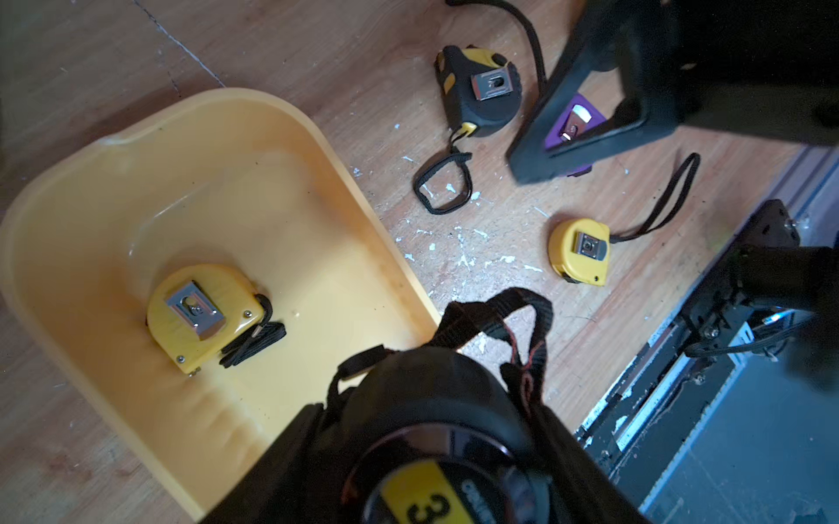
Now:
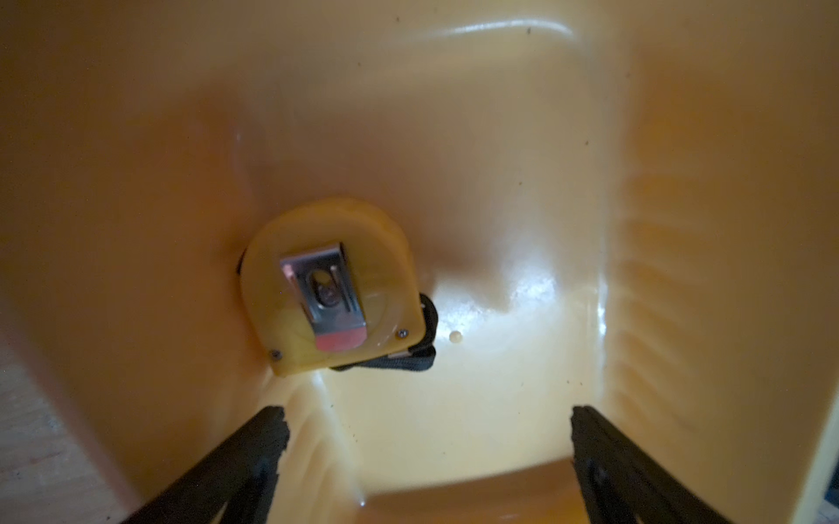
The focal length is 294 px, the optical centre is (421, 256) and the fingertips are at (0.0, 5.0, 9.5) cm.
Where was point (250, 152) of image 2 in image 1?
[133, 269]
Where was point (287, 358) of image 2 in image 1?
[188, 358]
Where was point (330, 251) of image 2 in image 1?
[188, 285]
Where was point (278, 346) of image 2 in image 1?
[180, 352]
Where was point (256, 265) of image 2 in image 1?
[154, 313]
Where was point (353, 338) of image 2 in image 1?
[219, 326]
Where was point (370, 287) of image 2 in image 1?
[218, 296]
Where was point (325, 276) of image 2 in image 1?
[192, 300]
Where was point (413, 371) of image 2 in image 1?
[277, 341]
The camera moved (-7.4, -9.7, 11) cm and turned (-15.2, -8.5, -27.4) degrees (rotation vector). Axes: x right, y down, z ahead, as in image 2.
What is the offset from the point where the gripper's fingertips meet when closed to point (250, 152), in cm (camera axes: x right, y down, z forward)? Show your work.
Same point in image 1: (133, 269)
Lens distortion: small, but non-square pixels can throw off triangulation
Depth by eye ~ 10.6 cm
Right of the camera ~ -6.2 cm
Down from the camera ~ -3.5 cm
Offset = (right, down, depth) - fingertips = (-6.2, -3.5, 10.6) - (0.0, 5.0, 9.5) = (-6.2, -8.5, 1.1) cm
Between the fingers? no
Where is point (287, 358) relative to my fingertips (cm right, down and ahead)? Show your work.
Same point in image 1: (188, 358)
Lens distortion: small
Corrected for the turn = (188, 358) rotated by (15.2, 8.5, 27.4) degrees = (251, 178)
Parallax in y = 178 - 358 = -180 px
Pixels from centre = 178 - 256 = -78 px
Depth = (focal length * move down - pixels from centre * move ahead) / parallax = (294 * (-9.7) - (-78) * 11) / (-180) = (-2851.8 - (-858)) / (-180) = -1993.8 / (-180) = 11.1 cm
Right of the camera ~ -5.1 cm
Down from the camera ~ 3.6 cm
Offset = (right, down, depth) - fingertips = (-5.1, 3.6, 11.1) - (0.0, 5.0, 9.5) = (-5.1, -1.4, 1.6) cm
Between the fingers? no
